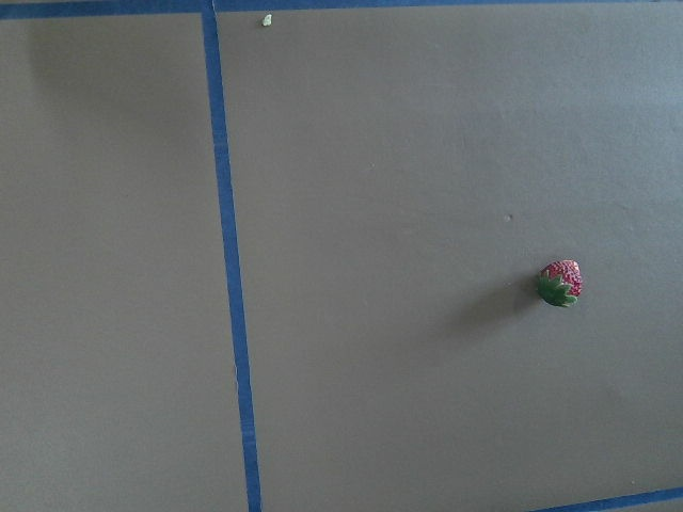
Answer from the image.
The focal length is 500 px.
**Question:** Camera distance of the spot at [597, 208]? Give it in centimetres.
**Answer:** about 37.5 cm

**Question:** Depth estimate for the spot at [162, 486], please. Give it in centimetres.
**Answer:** about 35.3 cm

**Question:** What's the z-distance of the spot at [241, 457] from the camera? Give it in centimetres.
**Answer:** about 35.8 cm

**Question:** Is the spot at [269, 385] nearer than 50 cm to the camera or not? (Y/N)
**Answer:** Y

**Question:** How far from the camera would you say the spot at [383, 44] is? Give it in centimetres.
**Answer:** about 34.5 cm

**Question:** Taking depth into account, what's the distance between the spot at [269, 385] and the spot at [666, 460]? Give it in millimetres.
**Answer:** about 327 mm

